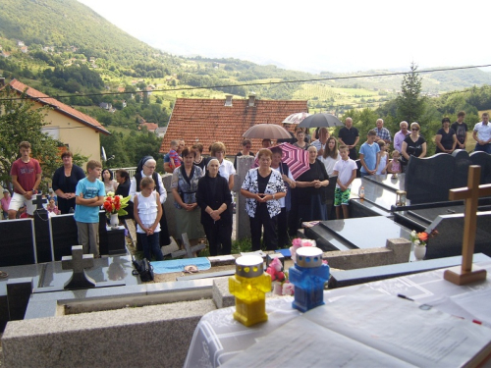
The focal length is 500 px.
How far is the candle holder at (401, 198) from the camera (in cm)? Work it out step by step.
Edges: (400, 190), (400, 206)
True size: about 28.8 cm
Size in pixels = 206 - 190 = 16 px
Depth = focal length * true size / size in pixels = 500 * 28.8 / 16 = 900.0 cm
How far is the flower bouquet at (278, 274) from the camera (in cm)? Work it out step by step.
Edges: (273, 258), (292, 295)
True size: about 34.4 cm
Size in pixels = sqrt((292 - 273)^2 + (295 - 258)^2) = 42 px
Depth = focal length * true size / size in pixels = 500 * 34.4 / 42 = 409.5 cm
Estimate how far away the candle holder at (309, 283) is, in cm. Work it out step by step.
Edges: (307, 246), (307, 311)
True size: about 29.1 cm
Size in pixels = 311 - 246 = 65 px
Depth = focal length * true size / size in pixels = 500 * 29.1 / 65 = 223.8 cm
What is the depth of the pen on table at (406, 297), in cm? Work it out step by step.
Edges: (397, 294), (414, 299)
True size: about 8.2 cm
Size in pixels = sqrt((414 - 397)^2 + (299 - 294)^2) = 18 px
Depth = focal length * true size / size in pixels = 500 * 8.2 / 18 = 227.8 cm
